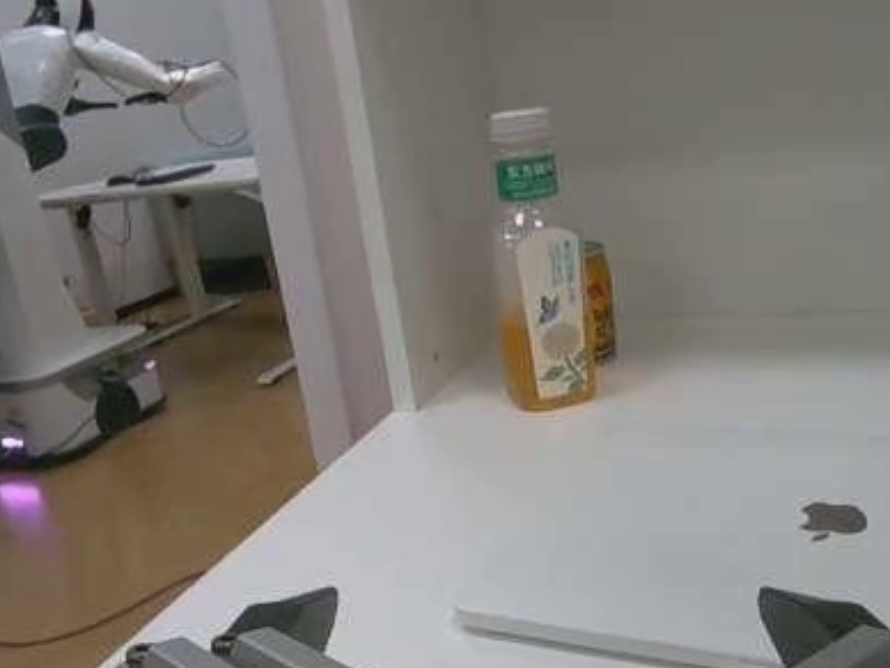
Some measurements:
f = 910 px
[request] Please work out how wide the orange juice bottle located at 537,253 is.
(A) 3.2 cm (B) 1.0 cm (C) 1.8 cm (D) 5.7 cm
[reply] D
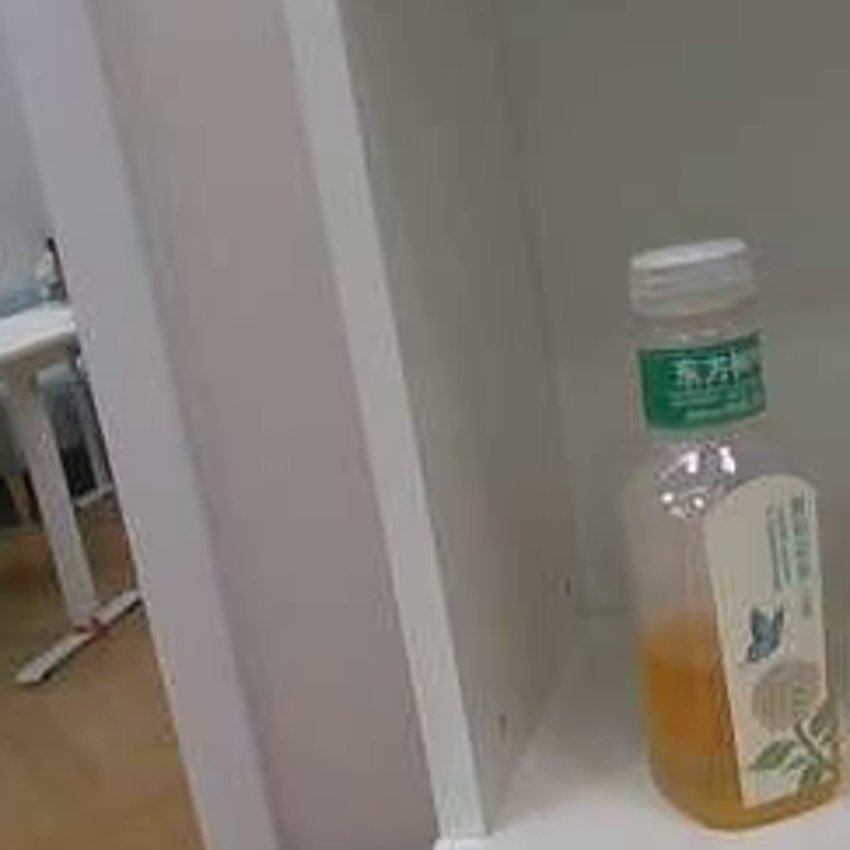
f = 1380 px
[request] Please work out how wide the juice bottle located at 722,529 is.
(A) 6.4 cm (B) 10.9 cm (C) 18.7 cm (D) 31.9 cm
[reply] A
